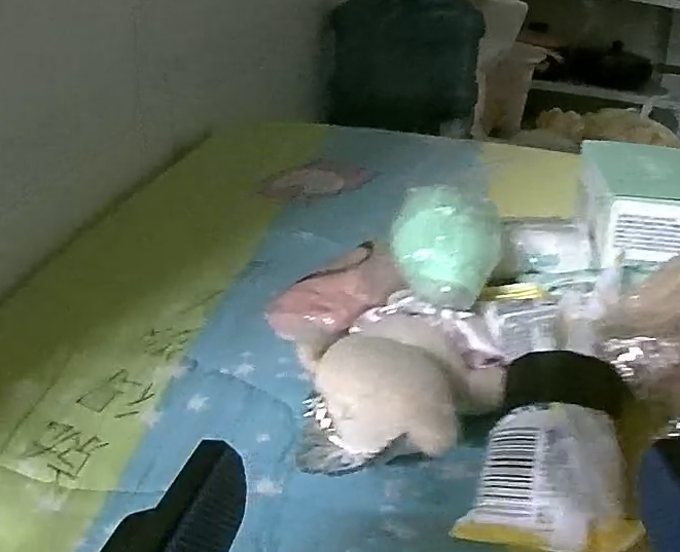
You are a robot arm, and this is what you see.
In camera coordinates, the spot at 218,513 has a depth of 10.1 centimeters.
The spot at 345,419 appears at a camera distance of 18.6 centimeters.
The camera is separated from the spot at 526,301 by 21.8 centimeters.
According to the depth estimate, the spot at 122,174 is 44.5 centimeters from the camera.
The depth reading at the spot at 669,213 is 25.1 centimeters.
